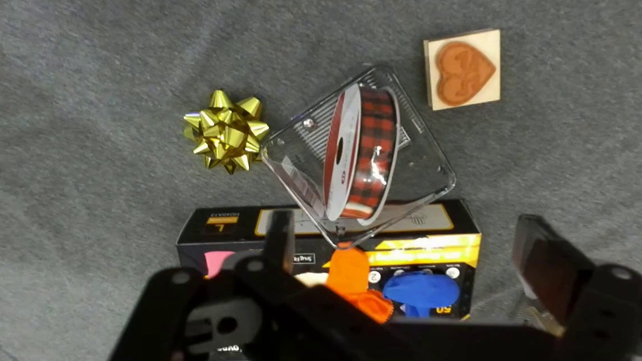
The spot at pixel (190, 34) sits 12.4 inches from the camera.
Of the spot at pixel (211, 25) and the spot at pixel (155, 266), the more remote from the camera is the spot at pixel (155, 266).
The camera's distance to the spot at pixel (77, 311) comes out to 17.1 inches.
